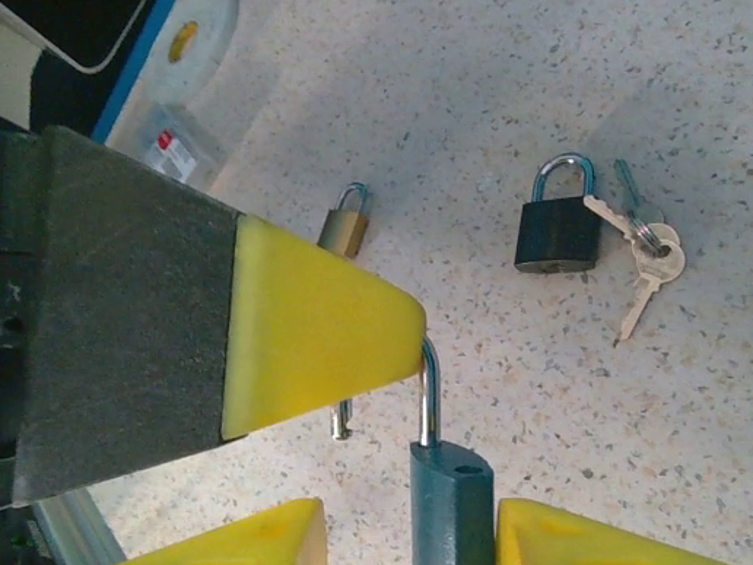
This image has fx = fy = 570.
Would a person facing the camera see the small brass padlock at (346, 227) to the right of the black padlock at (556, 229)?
yes
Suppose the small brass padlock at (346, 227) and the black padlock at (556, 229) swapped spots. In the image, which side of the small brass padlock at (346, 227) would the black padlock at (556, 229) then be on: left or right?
left
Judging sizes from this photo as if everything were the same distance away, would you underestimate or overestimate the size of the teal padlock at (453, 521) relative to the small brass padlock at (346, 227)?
overestimate
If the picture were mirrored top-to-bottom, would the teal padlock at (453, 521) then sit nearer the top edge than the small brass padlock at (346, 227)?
yes
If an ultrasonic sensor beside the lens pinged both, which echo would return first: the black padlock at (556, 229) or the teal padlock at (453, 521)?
the teal padlock
